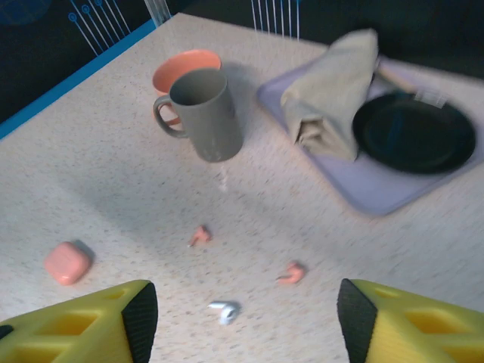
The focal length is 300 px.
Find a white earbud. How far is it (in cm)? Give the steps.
Position in the image: (224, 310)
Edges: (225, 301), (225, 324)
Apparent size = 324 - 301 = 23 px
True size ≈ 2.4 cm
Depth = focal length * true size / apparent size = 300 * 2.4 / 23 = 31.3 cm
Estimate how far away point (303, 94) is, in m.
0.46
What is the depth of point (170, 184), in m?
0.45
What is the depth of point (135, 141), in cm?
51.5
